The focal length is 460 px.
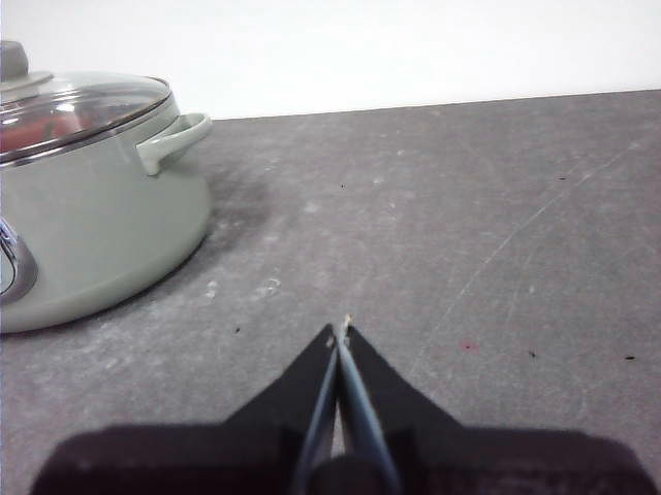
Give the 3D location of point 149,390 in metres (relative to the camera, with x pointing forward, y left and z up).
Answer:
(0.296, 0.120, -0.092)

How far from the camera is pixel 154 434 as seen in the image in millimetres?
56

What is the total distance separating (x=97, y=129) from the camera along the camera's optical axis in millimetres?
316

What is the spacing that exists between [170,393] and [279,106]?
606 millimetres

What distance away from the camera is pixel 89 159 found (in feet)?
1.019

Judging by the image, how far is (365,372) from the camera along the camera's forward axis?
9.9 cm

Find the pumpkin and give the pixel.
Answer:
(37, 128)

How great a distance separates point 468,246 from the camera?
1.268 feet

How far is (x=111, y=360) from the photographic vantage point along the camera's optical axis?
0.325m

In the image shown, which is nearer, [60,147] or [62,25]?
[60,147]

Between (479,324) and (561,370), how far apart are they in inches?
2.21

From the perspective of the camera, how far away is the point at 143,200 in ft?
1.136

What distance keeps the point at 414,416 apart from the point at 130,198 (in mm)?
310

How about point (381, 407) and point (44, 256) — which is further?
point (44, 256)

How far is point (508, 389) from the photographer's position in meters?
0.263

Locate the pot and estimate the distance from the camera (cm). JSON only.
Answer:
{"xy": [92, 228], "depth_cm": 32.3}

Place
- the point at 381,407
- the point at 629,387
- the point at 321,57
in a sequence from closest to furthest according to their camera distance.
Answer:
the point at 381,407 < the point at 629,387 < the point at 321,57

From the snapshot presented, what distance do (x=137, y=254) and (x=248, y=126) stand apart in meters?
0.461

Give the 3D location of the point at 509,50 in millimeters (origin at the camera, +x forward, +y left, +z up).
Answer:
(679, -248, 285)
